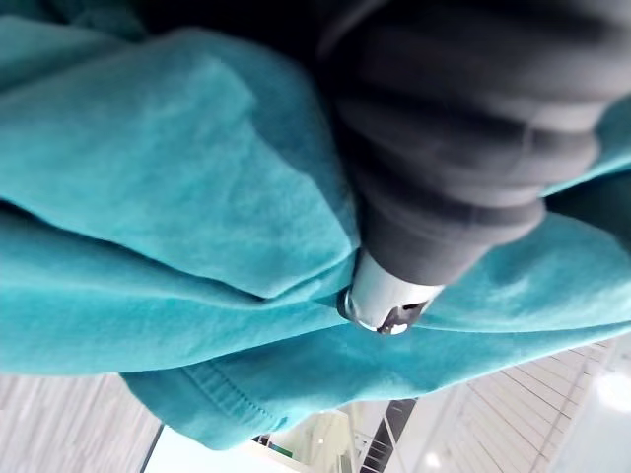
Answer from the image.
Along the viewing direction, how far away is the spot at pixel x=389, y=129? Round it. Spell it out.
six centimetres

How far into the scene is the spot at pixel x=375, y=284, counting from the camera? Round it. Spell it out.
seven centimetres

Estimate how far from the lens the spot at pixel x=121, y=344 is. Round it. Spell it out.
eight centimetres

